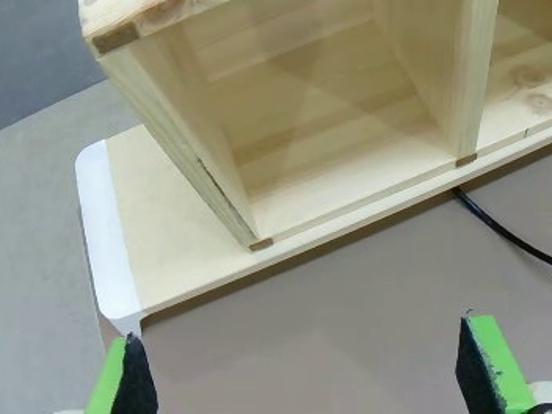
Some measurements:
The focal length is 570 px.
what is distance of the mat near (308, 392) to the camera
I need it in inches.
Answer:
19 in
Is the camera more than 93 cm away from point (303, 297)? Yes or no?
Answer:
no
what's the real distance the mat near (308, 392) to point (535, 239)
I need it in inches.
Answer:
10 in
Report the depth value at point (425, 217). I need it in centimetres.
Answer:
52 cm
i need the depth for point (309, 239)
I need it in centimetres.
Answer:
48 cm
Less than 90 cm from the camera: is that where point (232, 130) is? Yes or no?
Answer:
yes
